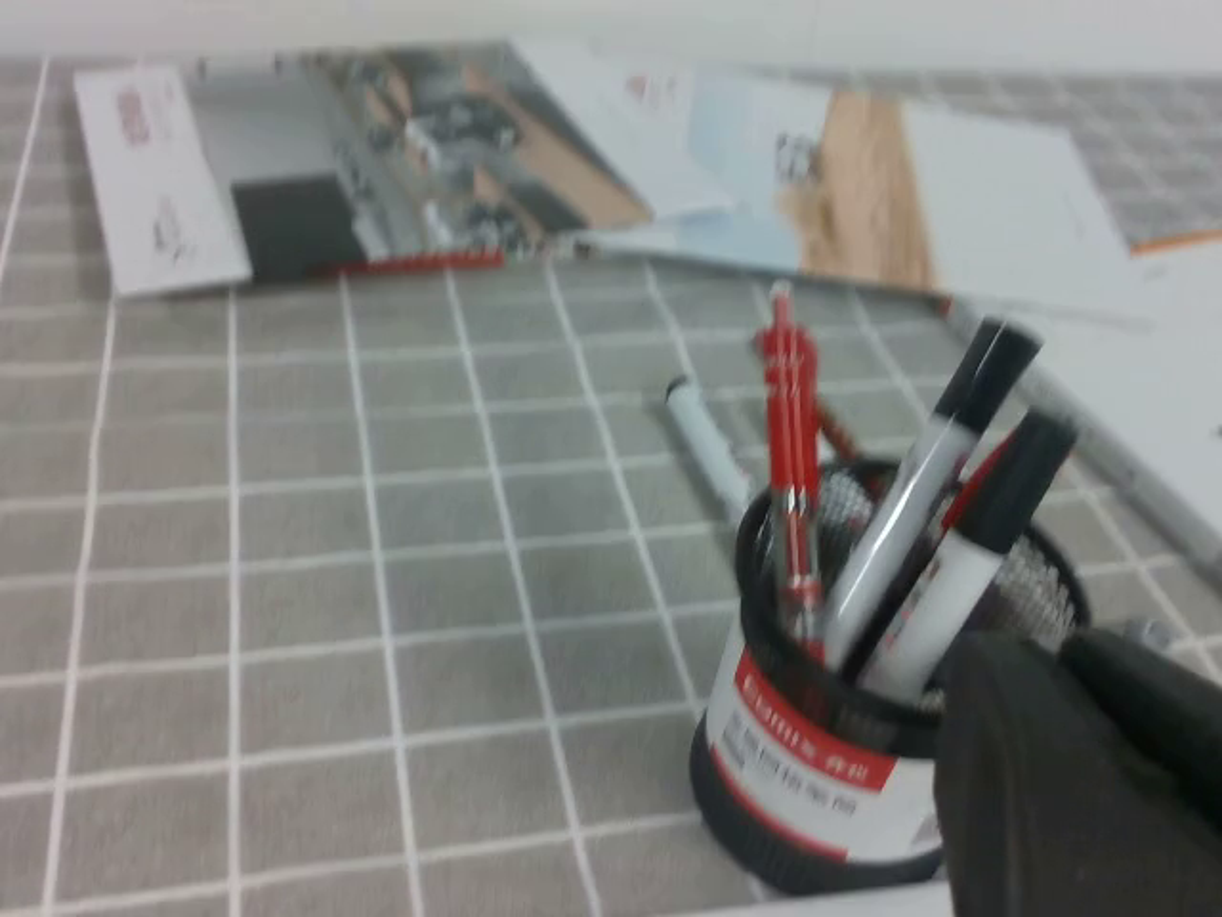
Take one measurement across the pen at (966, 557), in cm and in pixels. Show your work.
Actual size ≈ 1.5 cm
Opposite edges: (942, 542), (994, 574)
Size in pixels = √((994 − 942)² + (574 − 542)²) = 61 px
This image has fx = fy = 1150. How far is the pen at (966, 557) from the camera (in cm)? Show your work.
Distance from the camera = focal length × actual size / size in pixels = 1150 × 1.5 / 61 = 28.3 cm
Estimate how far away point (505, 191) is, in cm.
56.1
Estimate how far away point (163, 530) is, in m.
0.409
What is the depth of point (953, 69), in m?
0.764
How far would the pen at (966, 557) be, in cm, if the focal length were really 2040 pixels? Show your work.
Distance from the camera = focal length × actual size / size in pixels = 2040 × 1.5 / 61 = 50.2 cm
